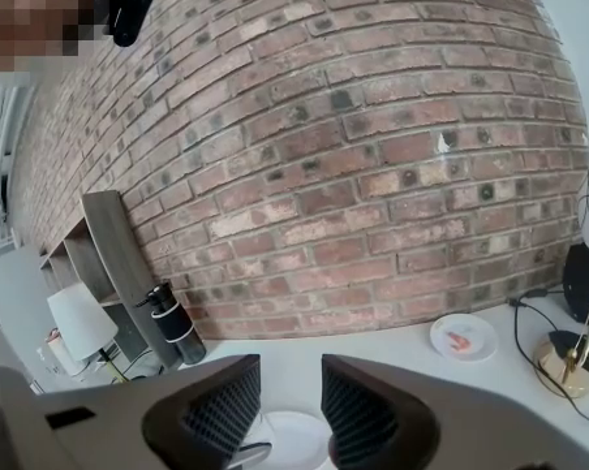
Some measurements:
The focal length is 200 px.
How far apart are point (424,358) and point (362,388) in real space, point to point?
Answer: approximately 407mm
how far point (280,431) from point (398,94)
Answer: approximately 659mm
Is the distance from the camera to point (280,431) smaller than the distance from the camera to point (398,94)?
Answer: yep
